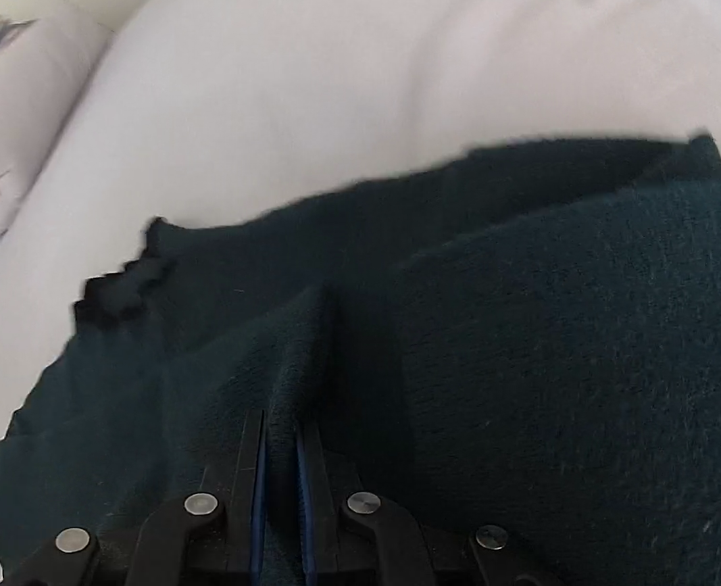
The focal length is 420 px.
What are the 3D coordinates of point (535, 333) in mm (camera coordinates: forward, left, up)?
(92, -41, -9)

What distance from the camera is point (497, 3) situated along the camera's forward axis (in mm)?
147

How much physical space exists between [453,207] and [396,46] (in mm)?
98

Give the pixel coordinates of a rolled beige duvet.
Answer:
[7,116]

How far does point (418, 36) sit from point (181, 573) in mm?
206

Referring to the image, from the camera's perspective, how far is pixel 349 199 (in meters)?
0.147

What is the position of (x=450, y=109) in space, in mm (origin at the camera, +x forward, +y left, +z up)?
(140, -35, 67)

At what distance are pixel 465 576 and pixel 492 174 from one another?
0.106 meters

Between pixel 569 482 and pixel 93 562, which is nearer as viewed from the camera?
pixel 93 562

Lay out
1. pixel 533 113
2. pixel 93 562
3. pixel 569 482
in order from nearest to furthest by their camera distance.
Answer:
pixel 93 562
pixel 569 482
pixel 533 113

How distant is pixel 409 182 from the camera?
137mm

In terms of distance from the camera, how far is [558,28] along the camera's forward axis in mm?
125

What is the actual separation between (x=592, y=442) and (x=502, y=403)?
24mm

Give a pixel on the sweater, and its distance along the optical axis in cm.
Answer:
(561, 353), 8.7 cm

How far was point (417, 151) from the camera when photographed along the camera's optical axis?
142 millimetres

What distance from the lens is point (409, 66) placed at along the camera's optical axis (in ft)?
0.526

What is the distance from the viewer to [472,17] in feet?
0.496

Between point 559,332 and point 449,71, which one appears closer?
point 559,332

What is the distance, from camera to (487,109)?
0.130 meters
